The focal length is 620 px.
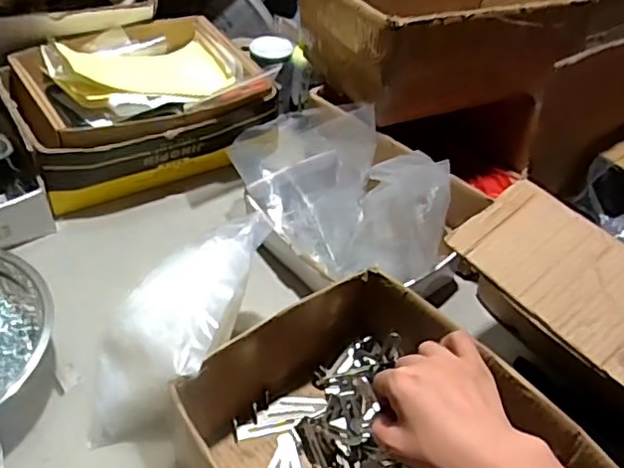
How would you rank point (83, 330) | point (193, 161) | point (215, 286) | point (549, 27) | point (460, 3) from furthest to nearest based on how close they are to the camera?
point (460, 3)
point (193, 161)
point (549, 27)
point (83, 330)
point (215, 286)

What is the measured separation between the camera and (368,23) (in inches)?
29.39

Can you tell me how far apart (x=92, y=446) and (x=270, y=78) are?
51.3cm

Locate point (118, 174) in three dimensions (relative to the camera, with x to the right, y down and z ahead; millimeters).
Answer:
(-257, -77, 832)

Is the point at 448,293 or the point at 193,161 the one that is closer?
the point at 448,293

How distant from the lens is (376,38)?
74.0 cm

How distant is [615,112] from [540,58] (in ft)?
0.511

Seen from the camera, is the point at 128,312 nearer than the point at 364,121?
Yes

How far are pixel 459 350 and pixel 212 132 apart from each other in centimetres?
51.8

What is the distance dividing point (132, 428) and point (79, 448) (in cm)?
5.7

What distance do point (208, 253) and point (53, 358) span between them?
0.687ft

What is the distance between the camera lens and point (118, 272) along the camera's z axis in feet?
2.577

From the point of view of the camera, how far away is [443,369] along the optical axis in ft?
1.423

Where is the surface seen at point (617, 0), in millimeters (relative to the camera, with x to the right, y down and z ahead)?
(512, -388, 1069)

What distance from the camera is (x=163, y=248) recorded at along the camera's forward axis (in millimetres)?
817

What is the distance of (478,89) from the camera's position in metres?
0.809

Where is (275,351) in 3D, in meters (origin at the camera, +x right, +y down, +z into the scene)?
(-0.036, 0.116, 0.600)

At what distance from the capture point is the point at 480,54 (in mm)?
785

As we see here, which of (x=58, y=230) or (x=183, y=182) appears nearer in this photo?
(x=58, y=230)

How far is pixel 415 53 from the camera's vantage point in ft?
2.434

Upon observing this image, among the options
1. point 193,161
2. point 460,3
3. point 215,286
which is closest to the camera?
point 215,286

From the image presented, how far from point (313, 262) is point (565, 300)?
11.01 inches

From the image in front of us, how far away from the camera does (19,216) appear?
768 millimetres
